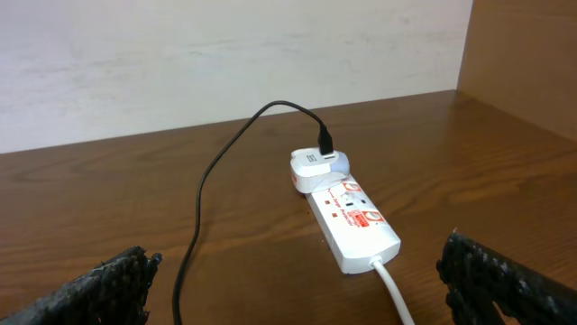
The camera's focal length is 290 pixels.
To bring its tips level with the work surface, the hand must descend 0.16 m.
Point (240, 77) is 0.09 m above the work surface.
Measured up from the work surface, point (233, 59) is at 0.12 m.
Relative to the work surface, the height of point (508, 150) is 0.00 m.
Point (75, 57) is 0.15 m above the work surface.
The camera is 0.24 m above the work surface.
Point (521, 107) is 0.02 m above the work surface.
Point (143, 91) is 0.08 m above the work surface.
